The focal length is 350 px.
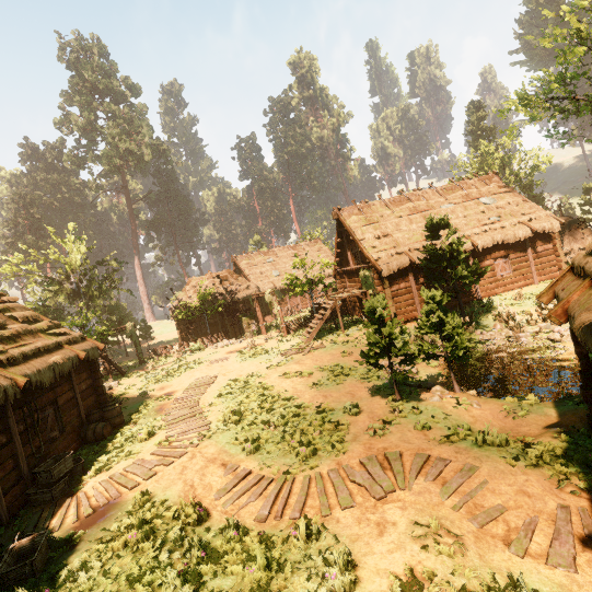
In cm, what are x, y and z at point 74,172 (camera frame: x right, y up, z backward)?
(-4400, 2468, -6701)

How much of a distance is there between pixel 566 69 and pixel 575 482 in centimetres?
3017

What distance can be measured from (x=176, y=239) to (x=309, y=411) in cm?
6722

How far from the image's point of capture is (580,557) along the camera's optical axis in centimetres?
576

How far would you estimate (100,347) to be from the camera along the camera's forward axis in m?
15.9

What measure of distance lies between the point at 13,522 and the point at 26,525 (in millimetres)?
656

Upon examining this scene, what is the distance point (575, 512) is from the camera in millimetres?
6566

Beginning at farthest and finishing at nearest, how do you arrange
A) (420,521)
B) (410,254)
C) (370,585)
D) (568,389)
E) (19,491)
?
(410,254), (568,389), (19,491), (420,521), (370,585)

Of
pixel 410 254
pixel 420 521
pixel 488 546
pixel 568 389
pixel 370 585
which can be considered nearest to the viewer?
pixel 370 585

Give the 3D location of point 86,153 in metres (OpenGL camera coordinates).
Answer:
(-38.13, 26.01, -61.38)

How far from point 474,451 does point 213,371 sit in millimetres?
14368

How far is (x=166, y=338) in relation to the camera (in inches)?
1879

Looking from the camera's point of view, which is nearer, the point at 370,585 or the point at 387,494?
the point at 370,585

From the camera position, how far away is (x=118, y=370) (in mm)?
25018

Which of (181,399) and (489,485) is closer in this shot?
(489,485)

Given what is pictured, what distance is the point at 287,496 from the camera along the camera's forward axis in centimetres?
828

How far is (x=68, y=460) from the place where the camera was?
34.1ft

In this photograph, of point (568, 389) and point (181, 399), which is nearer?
point (568, 389)

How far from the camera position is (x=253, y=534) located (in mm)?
6976

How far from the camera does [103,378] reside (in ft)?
80.3

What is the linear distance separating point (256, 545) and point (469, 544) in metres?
3.78

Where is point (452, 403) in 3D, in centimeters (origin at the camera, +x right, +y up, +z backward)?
(493, -336, -1142)

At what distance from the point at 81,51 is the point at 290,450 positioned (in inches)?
2975
